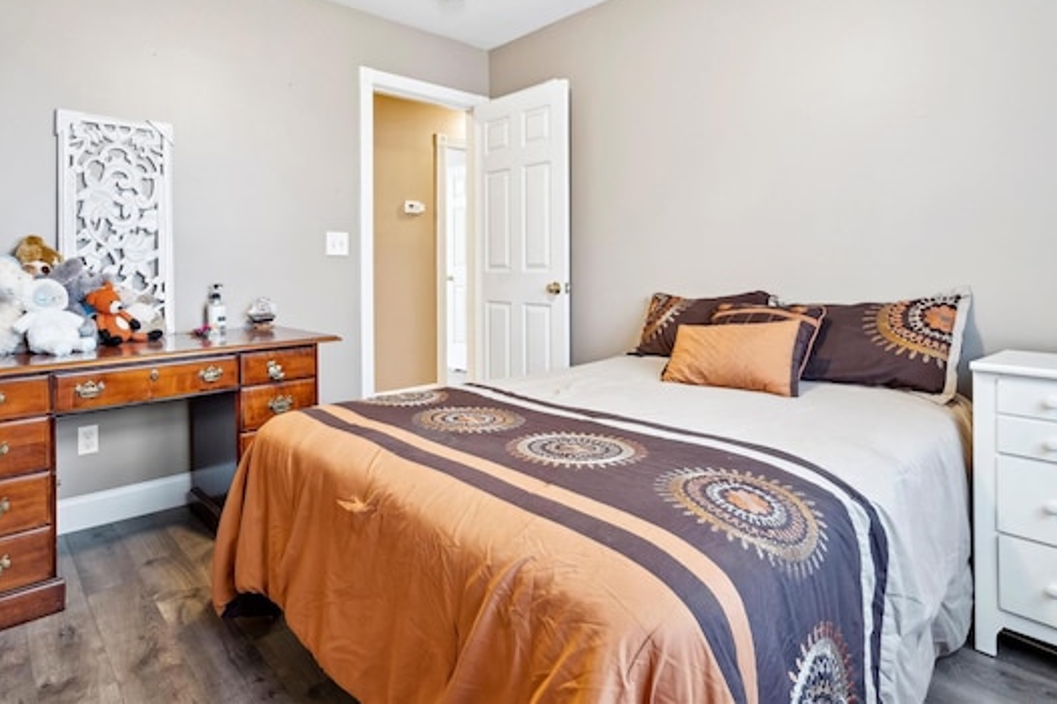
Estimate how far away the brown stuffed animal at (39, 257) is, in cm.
233.4
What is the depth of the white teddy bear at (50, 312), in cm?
211.3
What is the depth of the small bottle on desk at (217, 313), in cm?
276.8
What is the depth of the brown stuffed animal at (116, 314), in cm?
230.9
